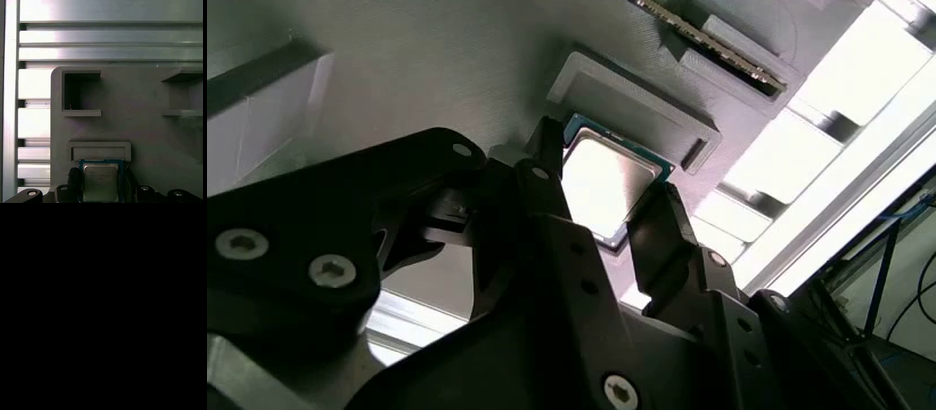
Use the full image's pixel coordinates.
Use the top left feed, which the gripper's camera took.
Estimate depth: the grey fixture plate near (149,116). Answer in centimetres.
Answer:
Maybe 17.7 centimetres.
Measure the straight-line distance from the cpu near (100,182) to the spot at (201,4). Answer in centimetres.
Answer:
About 20.3 centimetres, straight-line.
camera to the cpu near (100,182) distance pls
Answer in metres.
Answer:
The cpu near (100,182) sits about 0.142 metres away.
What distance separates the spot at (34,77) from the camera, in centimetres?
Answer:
That's 18.1 centimetres.
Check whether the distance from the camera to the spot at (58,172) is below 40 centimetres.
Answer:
Yep.
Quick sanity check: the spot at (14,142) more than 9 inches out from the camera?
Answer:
Nope.
